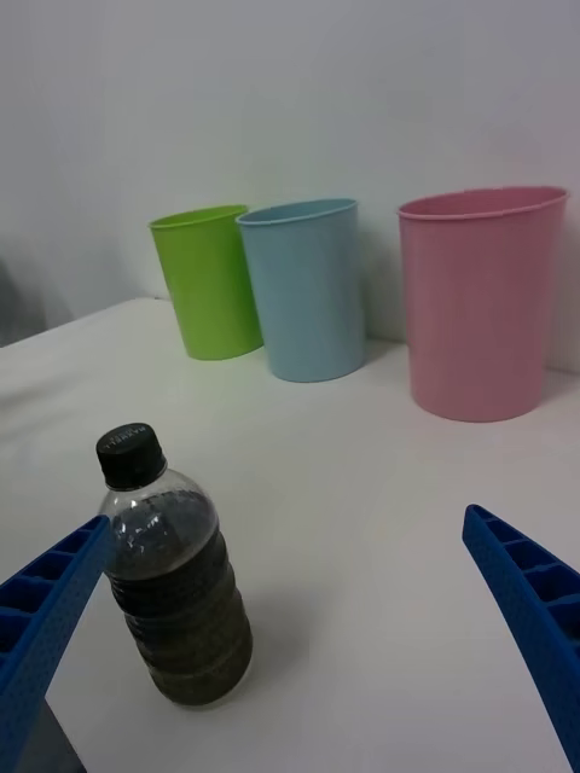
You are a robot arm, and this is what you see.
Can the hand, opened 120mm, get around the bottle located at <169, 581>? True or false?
true
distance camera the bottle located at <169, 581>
244mm.
